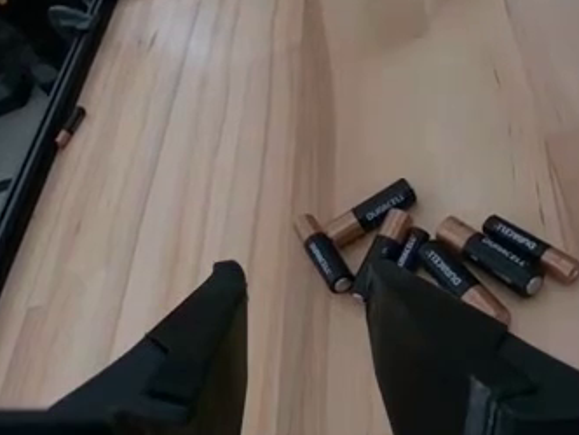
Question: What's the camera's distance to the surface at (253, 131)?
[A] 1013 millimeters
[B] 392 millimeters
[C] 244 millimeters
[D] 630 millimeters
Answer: [B] 392 millimeters

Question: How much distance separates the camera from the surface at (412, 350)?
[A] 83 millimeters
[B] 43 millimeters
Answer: [A] 83 millimeters

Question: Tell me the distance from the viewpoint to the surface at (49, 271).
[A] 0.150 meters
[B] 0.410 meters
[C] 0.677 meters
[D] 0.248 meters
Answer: [B] 0.410 meters

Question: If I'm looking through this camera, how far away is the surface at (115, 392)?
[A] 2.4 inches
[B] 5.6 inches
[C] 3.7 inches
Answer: [A] 2.4 inches

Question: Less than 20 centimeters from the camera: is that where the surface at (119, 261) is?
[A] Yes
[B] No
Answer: [B] No

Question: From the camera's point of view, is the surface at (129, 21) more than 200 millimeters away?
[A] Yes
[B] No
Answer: [A] Yes

